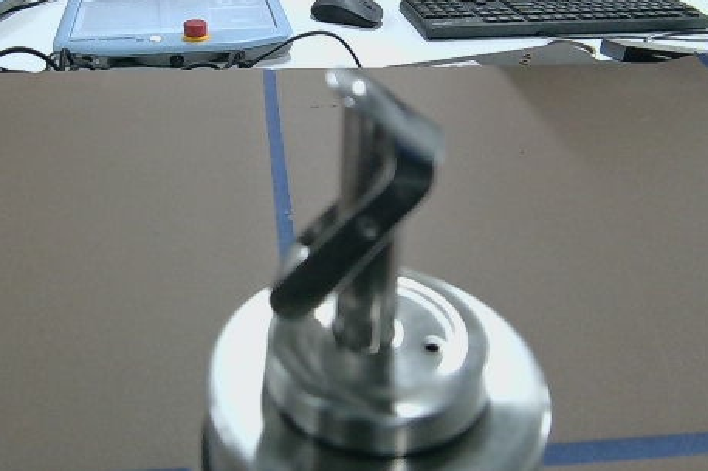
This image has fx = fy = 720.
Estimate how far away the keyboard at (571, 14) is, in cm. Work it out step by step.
Physical size: about 43.0 cm
Opposite edges: (406, 18), (699, 11)
Size in the image = sqrt((699 - 406)^2 + (18 - 11)^2) = 293 px
Distance from the camera = focal length * physical size / size in the image = 720 * 43.0 / 293 = 105.7 cm
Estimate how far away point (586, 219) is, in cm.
43.9
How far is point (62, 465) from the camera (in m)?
0.279
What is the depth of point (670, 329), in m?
0.356
